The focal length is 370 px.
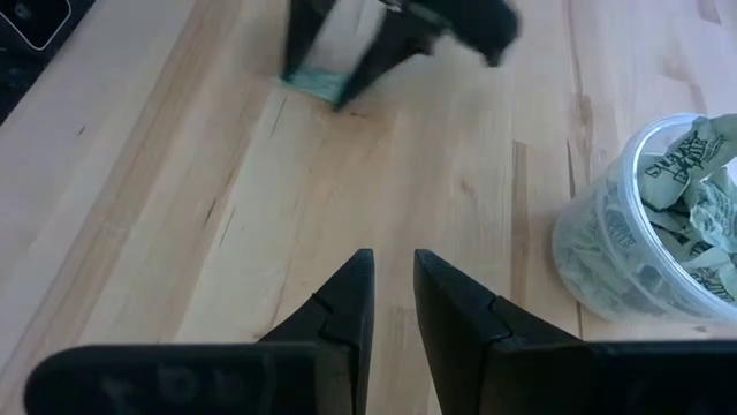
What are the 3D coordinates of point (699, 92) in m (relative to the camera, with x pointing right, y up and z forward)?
(0.292, 0.098, 0.327)

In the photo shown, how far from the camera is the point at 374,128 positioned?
25.9 cm

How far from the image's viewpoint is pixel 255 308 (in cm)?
19.9

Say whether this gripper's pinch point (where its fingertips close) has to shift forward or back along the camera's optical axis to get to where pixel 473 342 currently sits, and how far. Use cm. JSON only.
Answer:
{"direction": "back", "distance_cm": 4.5}

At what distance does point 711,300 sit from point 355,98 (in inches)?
8.61

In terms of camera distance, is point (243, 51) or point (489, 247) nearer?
point (489, 247)

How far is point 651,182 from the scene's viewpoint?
7.50 inches

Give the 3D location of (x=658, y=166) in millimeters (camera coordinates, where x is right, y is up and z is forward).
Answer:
(149, 20, 191)

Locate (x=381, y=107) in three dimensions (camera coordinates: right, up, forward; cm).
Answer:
(1.0, 6.9, 26.7)

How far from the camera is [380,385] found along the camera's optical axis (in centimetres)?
19.3

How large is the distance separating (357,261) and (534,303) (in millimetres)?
170

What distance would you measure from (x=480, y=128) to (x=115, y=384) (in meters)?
0.270

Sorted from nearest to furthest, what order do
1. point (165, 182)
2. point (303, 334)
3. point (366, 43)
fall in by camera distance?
point (303, 334)
point (165, 182)
point (366, 43)

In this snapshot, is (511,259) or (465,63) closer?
(511,259)

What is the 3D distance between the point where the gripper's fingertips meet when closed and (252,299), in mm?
121

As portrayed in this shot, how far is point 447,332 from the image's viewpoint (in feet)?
0.255

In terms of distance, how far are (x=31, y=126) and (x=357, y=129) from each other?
196 mm

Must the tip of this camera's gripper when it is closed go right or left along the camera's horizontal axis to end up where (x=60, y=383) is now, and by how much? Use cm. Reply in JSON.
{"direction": "left", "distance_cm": 4.0}

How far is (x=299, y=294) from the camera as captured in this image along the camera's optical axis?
0.675 ft

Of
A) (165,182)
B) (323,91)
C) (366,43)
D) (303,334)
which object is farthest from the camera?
(366,43)

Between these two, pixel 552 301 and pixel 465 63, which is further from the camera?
pixel 465 63

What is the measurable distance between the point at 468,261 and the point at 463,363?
166 mm

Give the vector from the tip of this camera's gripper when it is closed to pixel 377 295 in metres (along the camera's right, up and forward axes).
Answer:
(-0.005, -0.032, 0.103)

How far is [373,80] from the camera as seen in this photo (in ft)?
0.822

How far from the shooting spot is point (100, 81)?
0.241 meters

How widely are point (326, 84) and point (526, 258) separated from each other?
179 mm

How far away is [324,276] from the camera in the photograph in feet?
0.696
